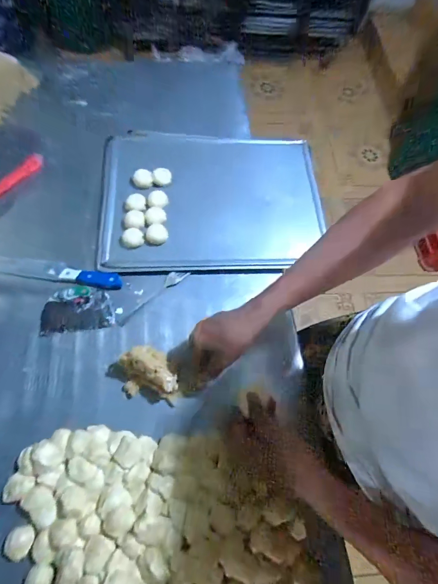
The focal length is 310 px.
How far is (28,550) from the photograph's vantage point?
0.413 metres

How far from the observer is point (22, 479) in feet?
1.434

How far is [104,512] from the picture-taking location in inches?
16.35

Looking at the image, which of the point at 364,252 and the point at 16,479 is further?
the point at 16,479

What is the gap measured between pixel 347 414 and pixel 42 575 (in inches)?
17.68

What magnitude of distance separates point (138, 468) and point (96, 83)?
2.863 feet

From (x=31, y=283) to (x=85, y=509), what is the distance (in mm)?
386

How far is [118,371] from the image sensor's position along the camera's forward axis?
0.510 meters

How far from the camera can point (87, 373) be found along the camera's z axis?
1.728 ft

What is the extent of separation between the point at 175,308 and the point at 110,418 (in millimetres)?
217

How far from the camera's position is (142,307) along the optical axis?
0.574 meters

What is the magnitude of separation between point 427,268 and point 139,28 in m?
0.807

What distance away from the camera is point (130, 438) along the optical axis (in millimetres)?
462

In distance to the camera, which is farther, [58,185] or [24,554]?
[58,185]

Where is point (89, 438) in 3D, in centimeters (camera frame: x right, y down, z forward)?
(-19.7, 22.3, 46.6)

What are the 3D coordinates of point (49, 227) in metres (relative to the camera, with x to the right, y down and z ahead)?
(-0.381, -0.144, 0.686)

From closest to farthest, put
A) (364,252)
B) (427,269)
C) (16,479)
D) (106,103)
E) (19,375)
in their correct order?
(364,252) → (16,479) → (19,375) → (427,269) → (106,103)

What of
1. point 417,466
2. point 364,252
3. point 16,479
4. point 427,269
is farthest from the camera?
point 427,269

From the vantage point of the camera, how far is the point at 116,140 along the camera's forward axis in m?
0.702

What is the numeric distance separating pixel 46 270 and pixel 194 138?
1.440ft

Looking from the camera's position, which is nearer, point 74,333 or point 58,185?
point 74,333

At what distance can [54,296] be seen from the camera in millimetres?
555

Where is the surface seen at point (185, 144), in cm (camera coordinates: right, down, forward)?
(-7.8, -34.7, 72.3)
